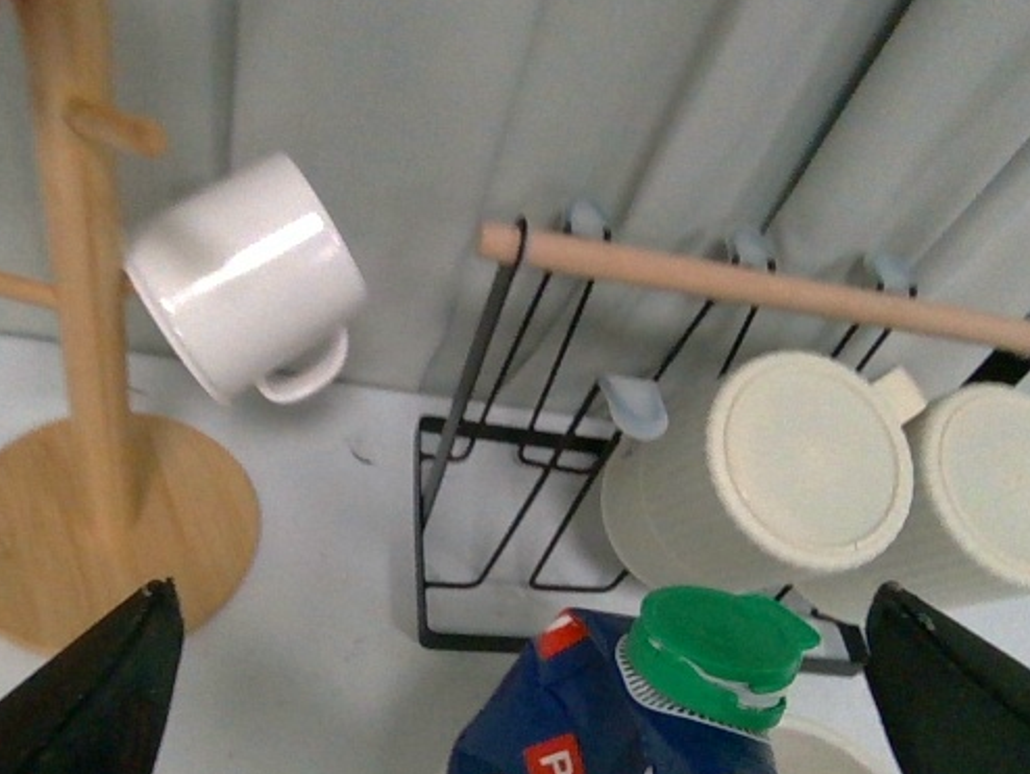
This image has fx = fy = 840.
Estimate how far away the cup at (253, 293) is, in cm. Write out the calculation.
True span ≈ 6.5 cm
Endpoints: (172, 344), (340, 239)
Span in the image = √((340 − 172)² + (344 − 239)²) = 198 px
Distance from the camera = focal length × true span ÷ span in the image = 840 × 6.5 ÷ 198 = 27.6 cm
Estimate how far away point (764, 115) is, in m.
0.32
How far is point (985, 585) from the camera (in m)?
0.28
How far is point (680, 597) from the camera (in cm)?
16.5
